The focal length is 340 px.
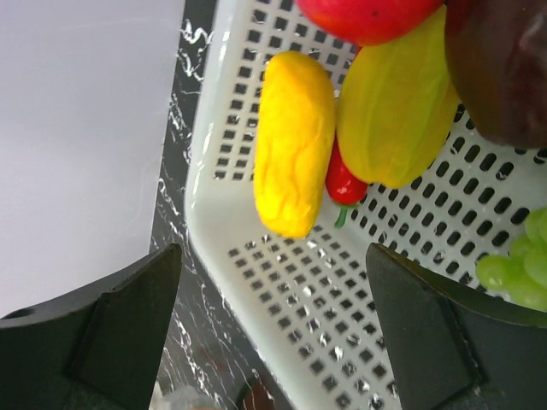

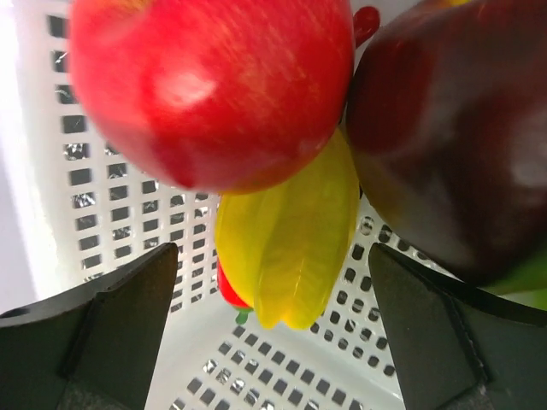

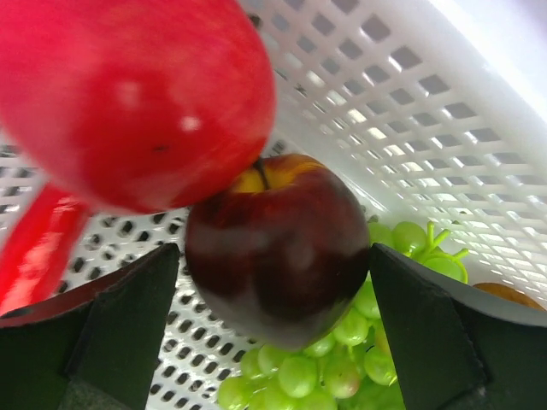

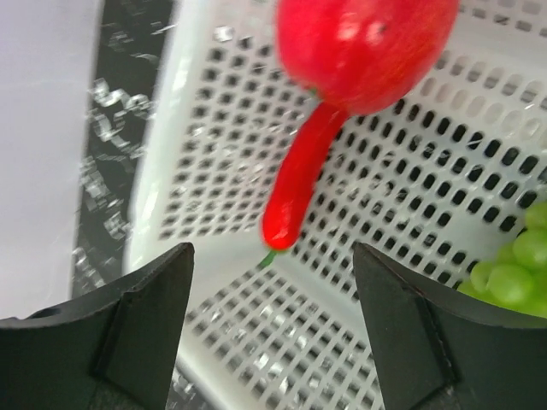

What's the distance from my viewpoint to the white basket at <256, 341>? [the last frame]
0.223 m
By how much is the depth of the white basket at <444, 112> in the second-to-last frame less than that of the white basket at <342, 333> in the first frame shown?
0.105 m
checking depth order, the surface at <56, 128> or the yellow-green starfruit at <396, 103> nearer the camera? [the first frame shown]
the yellow-green starfruit at <396, 103>
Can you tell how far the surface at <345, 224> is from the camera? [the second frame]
0.147 m
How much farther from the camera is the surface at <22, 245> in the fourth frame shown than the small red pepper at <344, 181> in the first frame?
0.222 m
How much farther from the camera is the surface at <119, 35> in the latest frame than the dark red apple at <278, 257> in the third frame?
0.244 m
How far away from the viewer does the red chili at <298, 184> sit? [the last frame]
0.223 m
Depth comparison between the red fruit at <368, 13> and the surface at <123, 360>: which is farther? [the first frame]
the red fruit at <368, 13>
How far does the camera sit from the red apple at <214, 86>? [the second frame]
0.084 m
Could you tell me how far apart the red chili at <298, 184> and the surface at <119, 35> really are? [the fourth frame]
0.278 m
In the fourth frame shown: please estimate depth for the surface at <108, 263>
0.452 m
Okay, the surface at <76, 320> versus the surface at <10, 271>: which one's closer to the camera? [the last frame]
the surface at <76, 320>
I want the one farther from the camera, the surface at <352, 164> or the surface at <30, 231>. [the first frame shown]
the surface at <30, 231>
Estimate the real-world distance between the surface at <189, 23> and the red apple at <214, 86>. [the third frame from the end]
0.015 m
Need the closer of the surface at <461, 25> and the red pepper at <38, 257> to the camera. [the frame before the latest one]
the surface at <461, 25>
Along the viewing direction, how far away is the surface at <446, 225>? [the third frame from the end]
0.088 m
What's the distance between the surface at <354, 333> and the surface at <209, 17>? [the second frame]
0.172 m
